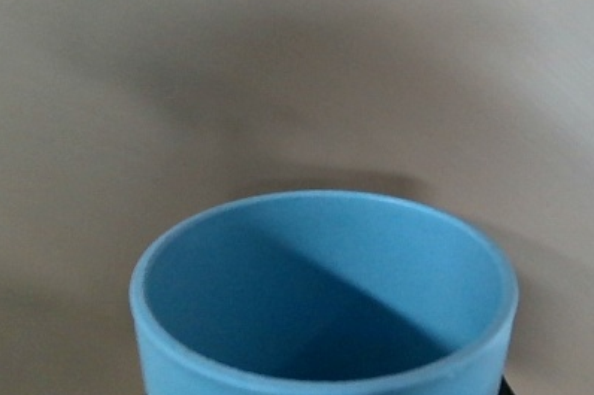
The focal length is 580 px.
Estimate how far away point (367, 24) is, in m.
0.153
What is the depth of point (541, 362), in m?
0.170
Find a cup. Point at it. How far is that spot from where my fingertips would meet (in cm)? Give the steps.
Where the fingertips would meet: pixel (332, 389), depth ≈ 16.4 cm
Cup: pixel (323, 330), depth ≈ 15.3 cm
Forward = object depth - fingertip depth = 15.3 - 16.4 = -1.1 cm
Right of the fingertips ≈ -0.2 cm
Down from the fingertips ≈ -2.0 cm
Straight-line distance = √(forward² + right² + down²) = √((-1.1)² + (-0.2)² + (-2.0)²) = 2.3 cm
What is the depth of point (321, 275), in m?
0.149
